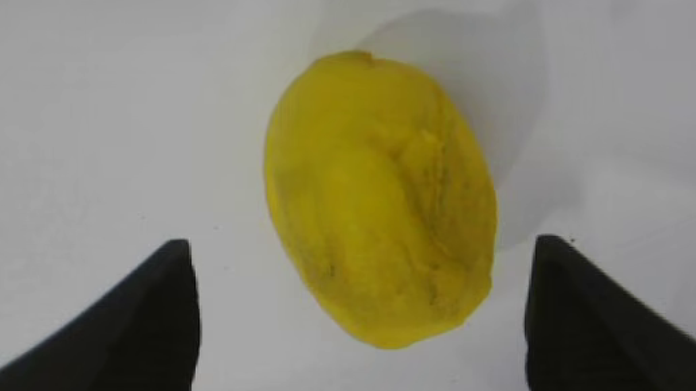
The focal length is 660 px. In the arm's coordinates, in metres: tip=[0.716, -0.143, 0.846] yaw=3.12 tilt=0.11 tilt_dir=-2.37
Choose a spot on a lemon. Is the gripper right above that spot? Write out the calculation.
Lemon: pixel (381, 198)
Spot straight below the gripper: (350, 223)
Offset right in the picture ≈ 0.007 m
Offset up in the picture ≈ 0.004 m
Picture right, in the arm's axes = (cos(yaw), sin(yaw)) = (cos(3.12), sin(3.12)) = (-1.000, 0.022)
Picture up, in the arm's axes = (-sin(yaw), cos(yaw)) = (-0.022, -1.000)
Move = offset right × picture right + offset up × picture up = 0.007 × (-1.000, 0.022) + 0.004 × (-0.022, -1.000) = (-0.007, -0.004) m
Target = tip + move = (0.716, -0.143) + (-0.007, -0.004) = (0.709, -0.147) m
Distance to move = √((-0.007)² + (-0.004)²) = 0.008 m
Lined up (within 0.02 m)? 0.008 < 0.02, so yes
